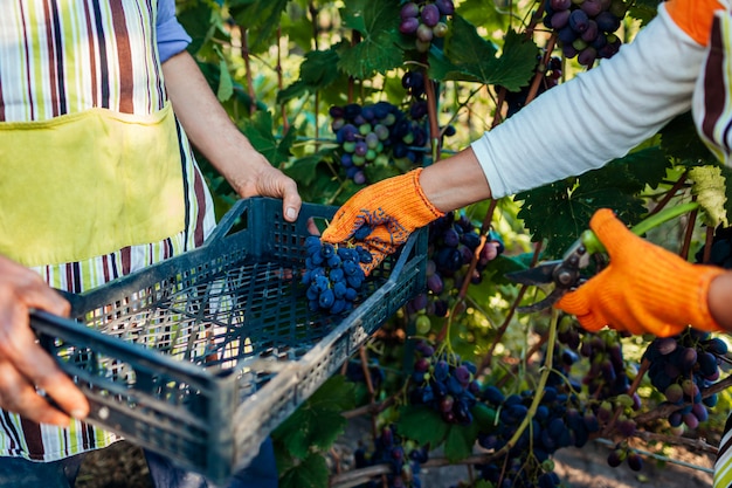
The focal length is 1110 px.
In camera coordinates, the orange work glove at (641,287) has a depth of 3.8 feet.
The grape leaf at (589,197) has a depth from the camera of 5.0 feet.
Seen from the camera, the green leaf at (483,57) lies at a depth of 5.3 feet.
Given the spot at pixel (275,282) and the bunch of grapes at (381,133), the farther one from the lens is the bunch of grapes at (381,133).
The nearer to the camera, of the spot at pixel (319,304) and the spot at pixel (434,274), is the spot at pixel (319,304).
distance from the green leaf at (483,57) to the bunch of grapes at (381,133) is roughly 0.7 feet
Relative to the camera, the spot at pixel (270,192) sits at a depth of 5.0 feet.
